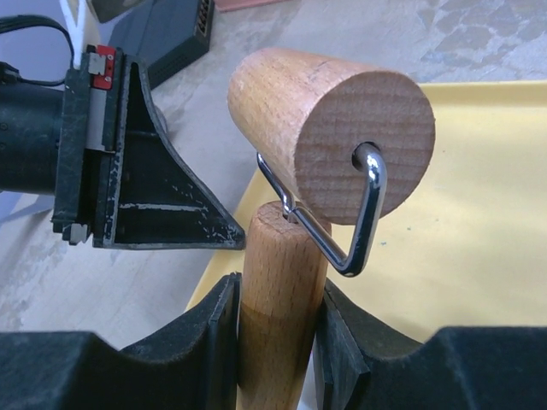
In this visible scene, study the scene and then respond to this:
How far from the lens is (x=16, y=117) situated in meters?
0.17

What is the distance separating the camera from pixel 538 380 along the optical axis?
0.03 metres

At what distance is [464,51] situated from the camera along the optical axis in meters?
0.21

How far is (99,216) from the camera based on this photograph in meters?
0.19

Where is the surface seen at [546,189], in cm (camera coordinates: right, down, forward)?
(11.8, -0.7, 15.5)

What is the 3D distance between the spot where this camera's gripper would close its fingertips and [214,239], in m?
0.09

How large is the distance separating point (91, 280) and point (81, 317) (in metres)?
0.03

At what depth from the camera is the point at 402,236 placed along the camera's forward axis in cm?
18.2

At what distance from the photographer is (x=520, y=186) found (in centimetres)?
16.1

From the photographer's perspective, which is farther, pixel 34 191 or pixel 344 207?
pixel 34 191

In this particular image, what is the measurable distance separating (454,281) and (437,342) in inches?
5.57

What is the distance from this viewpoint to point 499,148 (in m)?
0.17

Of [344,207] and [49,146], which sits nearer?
[344,207]

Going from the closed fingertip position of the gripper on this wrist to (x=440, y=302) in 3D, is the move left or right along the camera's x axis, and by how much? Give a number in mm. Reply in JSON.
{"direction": "right", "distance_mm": 71}

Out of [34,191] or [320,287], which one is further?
[34,191]

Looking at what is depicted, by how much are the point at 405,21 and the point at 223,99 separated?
0.17m

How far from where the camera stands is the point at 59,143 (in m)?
0.18

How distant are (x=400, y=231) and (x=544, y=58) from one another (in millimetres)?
115

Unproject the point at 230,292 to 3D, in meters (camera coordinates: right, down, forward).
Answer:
(-0.013, 0.027, 0.115)

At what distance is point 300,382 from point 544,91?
170 mm

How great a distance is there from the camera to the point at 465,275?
0.16m

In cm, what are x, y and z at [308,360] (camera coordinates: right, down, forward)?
(1.1, 4.8, 11.2)

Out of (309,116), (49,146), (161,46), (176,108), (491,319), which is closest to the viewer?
(309,116)

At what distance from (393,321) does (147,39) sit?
0.46 meters

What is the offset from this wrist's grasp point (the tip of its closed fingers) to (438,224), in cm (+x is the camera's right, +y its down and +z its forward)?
(7.7, -1.9, 2.7)

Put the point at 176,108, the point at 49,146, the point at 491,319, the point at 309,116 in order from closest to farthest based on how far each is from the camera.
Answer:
the point at 309,116 → the point at 491,319 → the point at 49,146 → the point at 176,108

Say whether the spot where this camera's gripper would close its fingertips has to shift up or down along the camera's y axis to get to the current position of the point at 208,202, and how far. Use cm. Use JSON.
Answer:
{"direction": "up", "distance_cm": 3.0}
